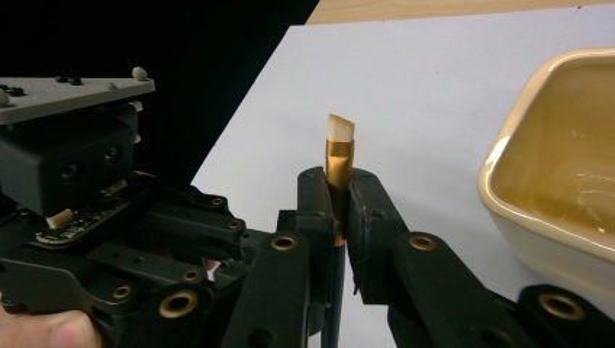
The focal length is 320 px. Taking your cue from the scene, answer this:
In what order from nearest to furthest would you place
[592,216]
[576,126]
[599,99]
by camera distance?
1. [599,99]
2. [576,126]
3. [592,216]

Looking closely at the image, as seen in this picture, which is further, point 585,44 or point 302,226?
point 585,44

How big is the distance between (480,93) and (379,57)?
0.453 feet

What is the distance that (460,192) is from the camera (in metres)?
0.249

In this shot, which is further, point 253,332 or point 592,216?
point 592,216

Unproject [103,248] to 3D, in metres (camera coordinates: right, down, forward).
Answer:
(-0.077, 0.029, 0.119)

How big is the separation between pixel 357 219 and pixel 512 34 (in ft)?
0.960

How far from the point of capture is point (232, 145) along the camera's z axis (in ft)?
1.621

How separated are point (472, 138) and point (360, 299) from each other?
163 millimetres

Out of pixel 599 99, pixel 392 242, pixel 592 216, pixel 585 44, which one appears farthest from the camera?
pixel 585 44

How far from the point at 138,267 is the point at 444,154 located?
0.244 m

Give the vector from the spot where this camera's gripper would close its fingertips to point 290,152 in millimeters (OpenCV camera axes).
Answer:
(-29, -32, 287)

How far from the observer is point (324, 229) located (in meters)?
0.077

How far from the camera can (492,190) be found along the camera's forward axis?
0.131 meters

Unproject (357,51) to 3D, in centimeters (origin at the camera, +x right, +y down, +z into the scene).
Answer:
(6.5, -15.7, 40.4)

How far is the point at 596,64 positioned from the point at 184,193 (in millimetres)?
192

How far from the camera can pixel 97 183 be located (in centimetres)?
13.2

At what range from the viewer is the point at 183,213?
14.7 cm

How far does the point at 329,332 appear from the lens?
0.096 meters

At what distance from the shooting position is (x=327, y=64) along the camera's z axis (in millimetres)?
431

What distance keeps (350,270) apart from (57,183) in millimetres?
226

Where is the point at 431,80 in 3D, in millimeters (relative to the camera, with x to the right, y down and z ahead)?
(124, -92, 312)

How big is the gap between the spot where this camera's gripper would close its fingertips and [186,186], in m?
0.091

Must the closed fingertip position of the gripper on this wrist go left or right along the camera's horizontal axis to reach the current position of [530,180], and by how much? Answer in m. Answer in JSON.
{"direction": "right", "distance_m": 0.121}

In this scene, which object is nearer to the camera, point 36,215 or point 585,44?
point 36,215

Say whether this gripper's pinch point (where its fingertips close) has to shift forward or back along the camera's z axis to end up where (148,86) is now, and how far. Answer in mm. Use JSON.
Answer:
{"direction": "forward", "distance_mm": 28}

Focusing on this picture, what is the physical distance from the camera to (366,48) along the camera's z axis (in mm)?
396
